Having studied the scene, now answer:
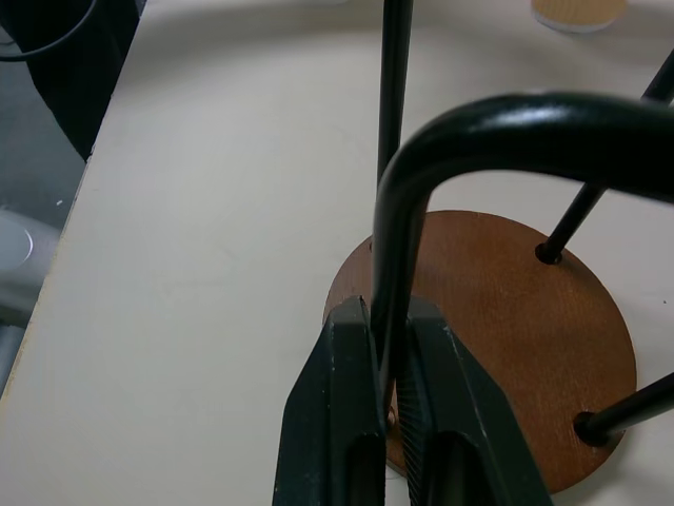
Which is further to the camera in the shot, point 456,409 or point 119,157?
point 119,157

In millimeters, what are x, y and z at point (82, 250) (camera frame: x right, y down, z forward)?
(-105, -1, 174)

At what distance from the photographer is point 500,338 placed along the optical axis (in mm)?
143

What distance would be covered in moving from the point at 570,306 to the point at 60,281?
0.197m

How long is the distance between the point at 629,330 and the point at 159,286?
177 mm

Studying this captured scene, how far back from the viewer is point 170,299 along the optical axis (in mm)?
161

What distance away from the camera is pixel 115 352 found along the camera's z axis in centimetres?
15.1

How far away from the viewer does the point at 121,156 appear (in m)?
0.204

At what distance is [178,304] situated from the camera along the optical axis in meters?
0.160

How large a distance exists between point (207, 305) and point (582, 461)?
0.135 metres

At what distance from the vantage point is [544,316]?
147 millimetres

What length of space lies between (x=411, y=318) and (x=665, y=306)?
13.3cm

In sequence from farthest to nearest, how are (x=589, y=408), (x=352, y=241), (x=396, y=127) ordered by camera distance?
(x=352, y=241) > (x=589, y=408) > (x=396, y=127)

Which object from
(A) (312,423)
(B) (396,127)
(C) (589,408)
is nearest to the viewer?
(A) (312,423)

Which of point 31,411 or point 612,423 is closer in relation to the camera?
point 612,423

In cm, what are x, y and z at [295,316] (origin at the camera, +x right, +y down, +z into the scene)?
(-1.3, 2.4, 15.5)

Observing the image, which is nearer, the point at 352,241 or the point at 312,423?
the point at 312,423

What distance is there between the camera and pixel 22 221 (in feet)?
1.060

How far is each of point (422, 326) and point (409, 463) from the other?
0.023 m

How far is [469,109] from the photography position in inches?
1.60

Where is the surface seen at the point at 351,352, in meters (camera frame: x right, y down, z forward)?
(0.003, 0.016, 0.068)

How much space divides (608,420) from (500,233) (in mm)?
77

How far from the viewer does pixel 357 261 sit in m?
0.158
